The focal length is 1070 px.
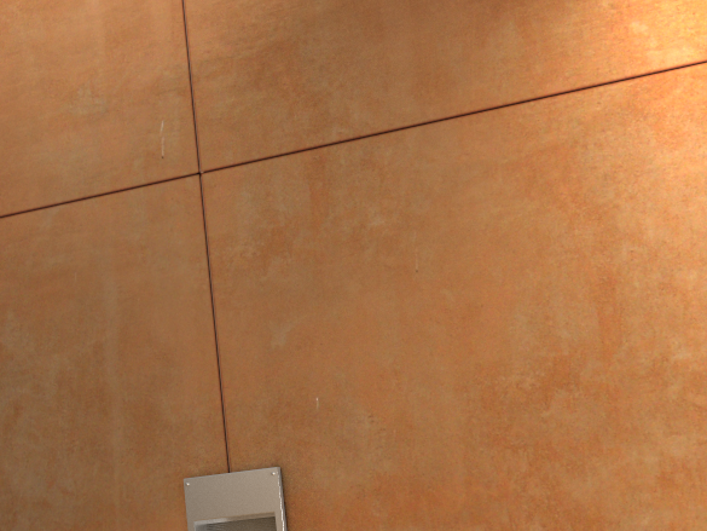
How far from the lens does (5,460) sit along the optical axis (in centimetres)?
248

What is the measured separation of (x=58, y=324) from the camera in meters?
2.49

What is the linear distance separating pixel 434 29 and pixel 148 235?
795 mm

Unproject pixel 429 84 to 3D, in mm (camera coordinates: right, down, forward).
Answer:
(163, -389, 2300)

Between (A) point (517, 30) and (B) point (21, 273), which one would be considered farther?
(B) point (21, 273)

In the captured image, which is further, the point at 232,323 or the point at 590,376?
the point at 232,323

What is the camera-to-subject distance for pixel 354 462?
7.32ft

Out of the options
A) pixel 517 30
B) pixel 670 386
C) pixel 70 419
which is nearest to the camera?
pixel 670 386

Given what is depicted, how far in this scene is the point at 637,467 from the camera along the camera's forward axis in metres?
2.06

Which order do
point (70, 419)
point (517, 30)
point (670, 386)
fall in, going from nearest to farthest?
point (670, 386)
point (517, 30)
point (70, 419)

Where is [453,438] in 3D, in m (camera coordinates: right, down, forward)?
(0.20, 0.35, 2.18)

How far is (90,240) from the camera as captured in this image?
250 cm

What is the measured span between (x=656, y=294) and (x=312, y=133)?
2.65ft

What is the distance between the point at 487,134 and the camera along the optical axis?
2245mm

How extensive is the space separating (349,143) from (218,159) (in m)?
0.31

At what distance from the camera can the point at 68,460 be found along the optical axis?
95.8 inches

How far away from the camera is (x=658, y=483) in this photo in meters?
2.05

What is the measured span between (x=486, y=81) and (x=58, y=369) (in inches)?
46.1

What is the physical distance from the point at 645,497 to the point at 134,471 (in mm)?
1089

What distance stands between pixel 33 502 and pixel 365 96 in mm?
1193

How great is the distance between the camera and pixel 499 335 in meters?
2.18

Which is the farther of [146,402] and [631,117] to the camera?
[146,402]

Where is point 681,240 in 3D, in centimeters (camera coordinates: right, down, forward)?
(63, -5, 210)
